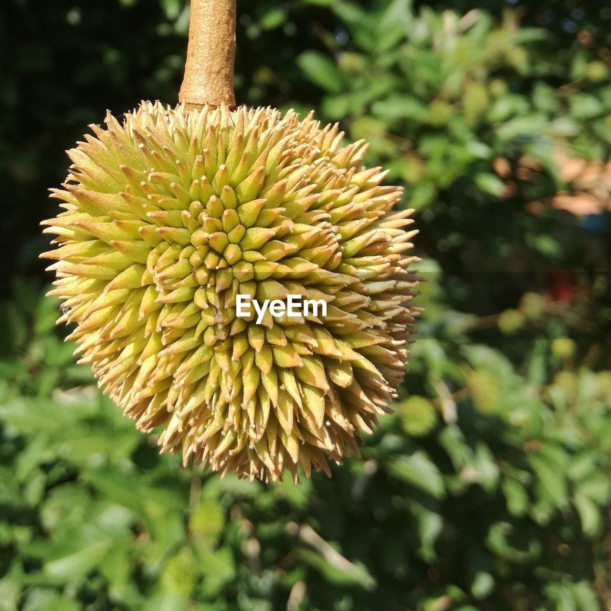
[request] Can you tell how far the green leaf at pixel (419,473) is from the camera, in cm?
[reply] Its depth is about 77.3 cm.
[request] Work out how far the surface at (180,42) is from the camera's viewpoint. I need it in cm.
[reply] The camera is 84.3 cm from the surface at (180,42).
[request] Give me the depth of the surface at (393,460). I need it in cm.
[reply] Roughly 78.6 cm from the viewpoint.
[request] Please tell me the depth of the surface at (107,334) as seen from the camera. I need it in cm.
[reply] It's about 45.0 cm away.
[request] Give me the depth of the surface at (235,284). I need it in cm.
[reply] Estimated at 45.4 cm.
